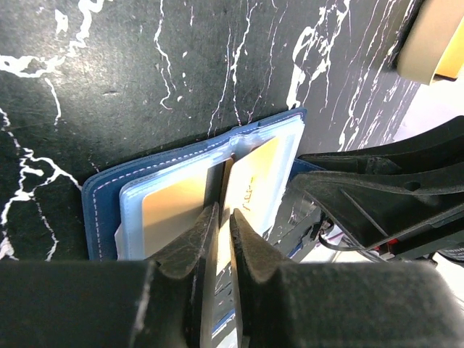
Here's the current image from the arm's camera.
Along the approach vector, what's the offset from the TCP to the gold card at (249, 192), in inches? It's 0.8 in.
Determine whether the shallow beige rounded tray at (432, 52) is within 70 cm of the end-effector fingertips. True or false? true
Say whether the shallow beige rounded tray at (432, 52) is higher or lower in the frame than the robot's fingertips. The shallow beige rounded tray at (432, 52) is higher in the frame.
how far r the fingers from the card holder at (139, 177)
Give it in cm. 5.4 cm, roughly.
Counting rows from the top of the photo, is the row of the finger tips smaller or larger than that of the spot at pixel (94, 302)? The row number is smaller for the finger tips.
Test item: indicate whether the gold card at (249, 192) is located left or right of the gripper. The answer is right.
